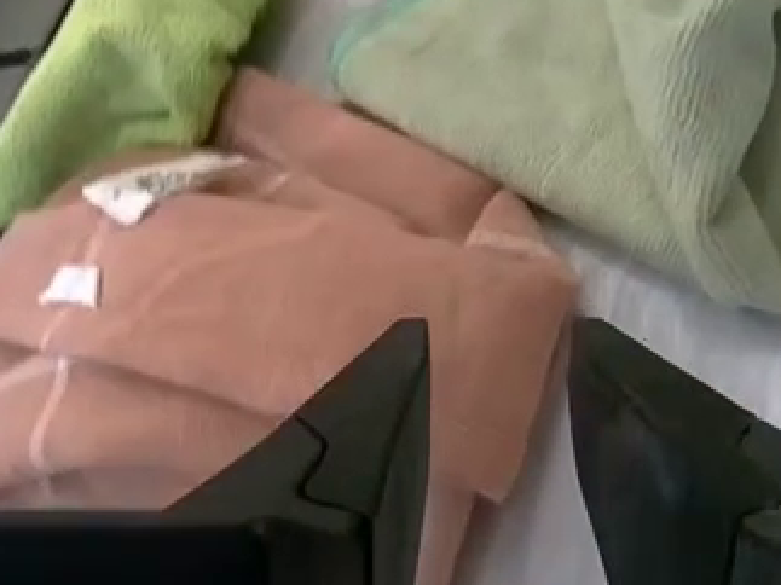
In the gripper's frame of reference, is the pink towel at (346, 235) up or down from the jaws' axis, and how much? Move 24 millimeters down.
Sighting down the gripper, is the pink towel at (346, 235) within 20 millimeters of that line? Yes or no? no
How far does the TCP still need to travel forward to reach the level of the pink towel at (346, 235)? About 113 millimeters.
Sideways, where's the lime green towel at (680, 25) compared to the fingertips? Should be 53 millimeters to the right.
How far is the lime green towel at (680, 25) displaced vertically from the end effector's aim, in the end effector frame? Nudge it 34 millimeters up.
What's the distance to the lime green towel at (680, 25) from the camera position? Roughly 203 millimeters.
